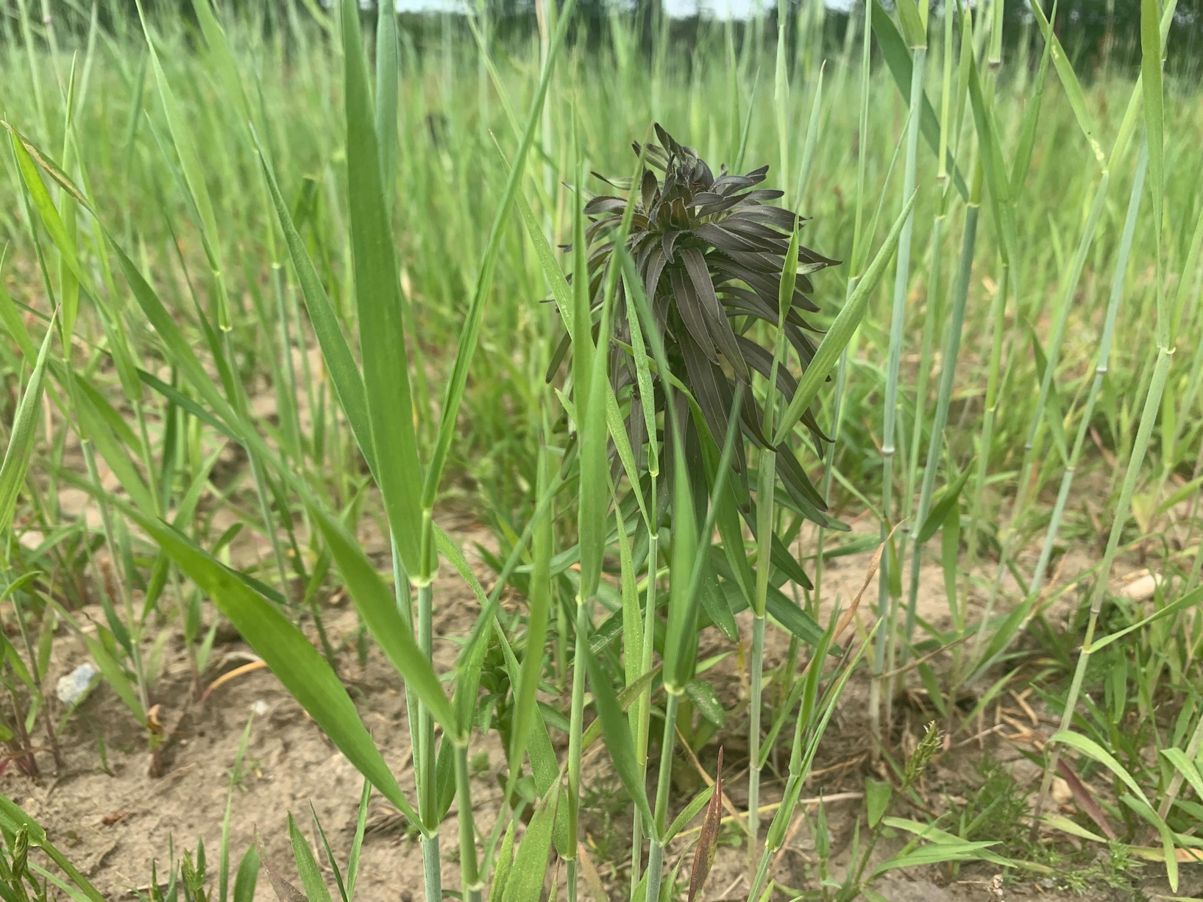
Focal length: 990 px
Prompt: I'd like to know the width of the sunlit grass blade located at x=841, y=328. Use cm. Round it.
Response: I'd put it at 1 centimetre.

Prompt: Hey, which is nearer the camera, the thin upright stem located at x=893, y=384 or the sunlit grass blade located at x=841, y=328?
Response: Going with the sunlit grass blade.

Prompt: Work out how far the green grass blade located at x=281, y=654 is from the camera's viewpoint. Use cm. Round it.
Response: The depth is 31 centimetres.

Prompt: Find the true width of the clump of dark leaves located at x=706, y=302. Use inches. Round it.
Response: Roughly 5 inches.

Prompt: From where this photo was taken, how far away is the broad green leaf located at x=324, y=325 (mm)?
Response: Estimated at 321 millimetres.

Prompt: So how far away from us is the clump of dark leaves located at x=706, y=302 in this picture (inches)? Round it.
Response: 16 inches from the camera.

